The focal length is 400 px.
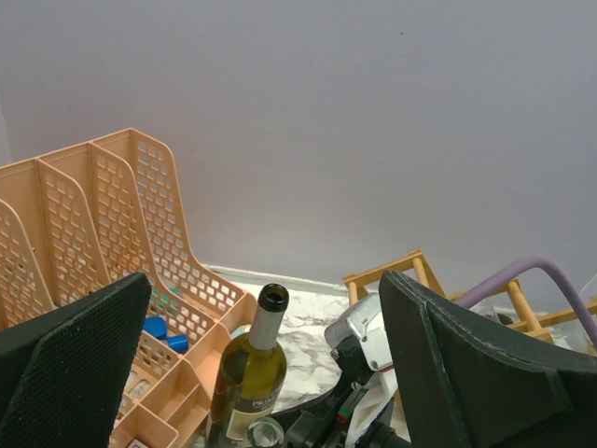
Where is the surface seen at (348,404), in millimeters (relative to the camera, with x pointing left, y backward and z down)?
(-31, -252, 113)

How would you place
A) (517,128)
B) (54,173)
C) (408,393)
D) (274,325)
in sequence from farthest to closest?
1. (517,128)
2. (54,173)
3. (274,325)
4. (408,393)

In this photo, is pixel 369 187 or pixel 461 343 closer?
pixel 461 343

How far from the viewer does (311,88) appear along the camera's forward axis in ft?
2.053

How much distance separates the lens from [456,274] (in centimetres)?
88.7

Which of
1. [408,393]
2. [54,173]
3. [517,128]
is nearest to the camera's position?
[408,393]

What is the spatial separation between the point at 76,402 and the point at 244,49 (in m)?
0.577

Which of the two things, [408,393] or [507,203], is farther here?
[507,203]

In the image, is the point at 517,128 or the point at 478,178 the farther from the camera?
the point at 478,178

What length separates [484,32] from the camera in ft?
1.940

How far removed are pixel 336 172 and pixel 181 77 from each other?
29.7 cm

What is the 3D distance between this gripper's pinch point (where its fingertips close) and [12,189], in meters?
0.467

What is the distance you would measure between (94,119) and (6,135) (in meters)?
0.145

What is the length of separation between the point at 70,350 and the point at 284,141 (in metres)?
0.610

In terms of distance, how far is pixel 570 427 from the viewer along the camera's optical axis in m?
0.058

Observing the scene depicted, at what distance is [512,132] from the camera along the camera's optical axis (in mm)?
691

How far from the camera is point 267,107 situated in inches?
25.21

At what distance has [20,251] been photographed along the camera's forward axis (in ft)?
1.436

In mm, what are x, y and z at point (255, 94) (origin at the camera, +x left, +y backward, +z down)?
(68, -627, -201)

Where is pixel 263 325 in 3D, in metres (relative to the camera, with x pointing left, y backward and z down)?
(0.034, -0.385, 0.097)

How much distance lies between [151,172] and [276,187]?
0.708 ft

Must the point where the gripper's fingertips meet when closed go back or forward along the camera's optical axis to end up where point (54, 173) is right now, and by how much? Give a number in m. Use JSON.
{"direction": "forward", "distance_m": 0.333}

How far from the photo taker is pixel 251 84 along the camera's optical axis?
61.7 cm

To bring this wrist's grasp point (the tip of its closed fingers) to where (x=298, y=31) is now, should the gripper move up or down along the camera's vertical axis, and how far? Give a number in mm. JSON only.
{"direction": "up", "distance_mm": 294}

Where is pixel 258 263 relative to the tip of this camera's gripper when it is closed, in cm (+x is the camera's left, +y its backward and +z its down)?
(6.9, -68.1, 6.1)

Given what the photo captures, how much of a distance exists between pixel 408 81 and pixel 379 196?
0.688 ft

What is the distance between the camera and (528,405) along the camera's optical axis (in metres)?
0.065
